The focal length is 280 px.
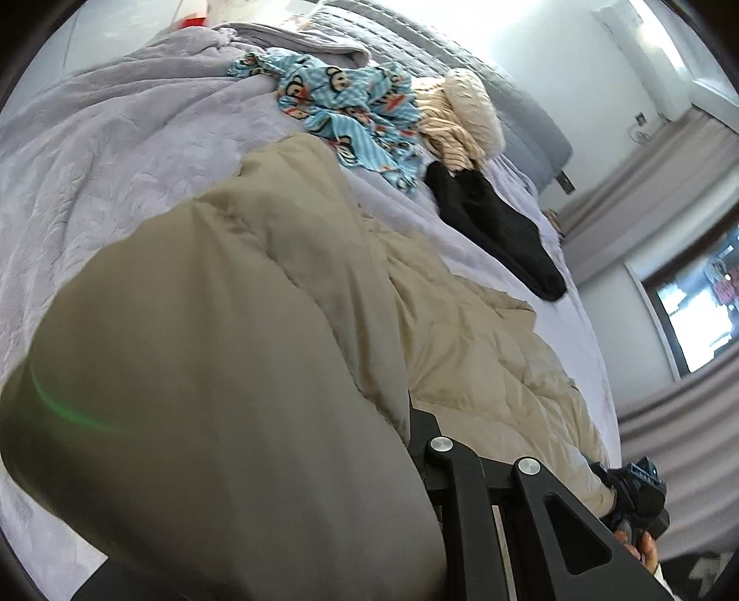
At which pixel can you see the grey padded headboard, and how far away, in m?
(522, 97), 1.087 m

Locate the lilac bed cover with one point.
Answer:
[92, 162]

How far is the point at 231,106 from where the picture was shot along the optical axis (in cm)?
34.8

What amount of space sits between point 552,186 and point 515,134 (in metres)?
0.680

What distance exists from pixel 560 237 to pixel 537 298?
1517 mm

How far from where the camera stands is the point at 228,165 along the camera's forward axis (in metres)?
0.284

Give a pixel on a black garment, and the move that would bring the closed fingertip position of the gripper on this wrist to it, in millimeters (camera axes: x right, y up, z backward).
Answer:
[499,226], offset (284, 230, -435)

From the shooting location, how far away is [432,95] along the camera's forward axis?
80.7cm

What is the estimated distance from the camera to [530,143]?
1.255 metres

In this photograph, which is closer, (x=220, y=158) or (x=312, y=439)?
(x=312, y=439)

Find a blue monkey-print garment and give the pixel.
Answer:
[350,111]

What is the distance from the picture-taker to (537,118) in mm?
1160

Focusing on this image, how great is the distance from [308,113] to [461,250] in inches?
15.35

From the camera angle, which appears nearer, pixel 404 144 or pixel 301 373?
pixel 301 373

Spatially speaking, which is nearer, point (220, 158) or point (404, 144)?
point (220, 158)

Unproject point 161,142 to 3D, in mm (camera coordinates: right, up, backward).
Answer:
(-261, 218, -239)

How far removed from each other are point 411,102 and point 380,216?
43.7 centimetres

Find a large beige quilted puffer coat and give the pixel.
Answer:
(276,296)

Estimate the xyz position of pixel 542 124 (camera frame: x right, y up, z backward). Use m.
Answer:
(1.022, 1.128, -1.185)

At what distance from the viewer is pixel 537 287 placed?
0.650 meters

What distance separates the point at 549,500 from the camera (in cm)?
5.4

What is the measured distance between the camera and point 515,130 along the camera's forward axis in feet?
3.957
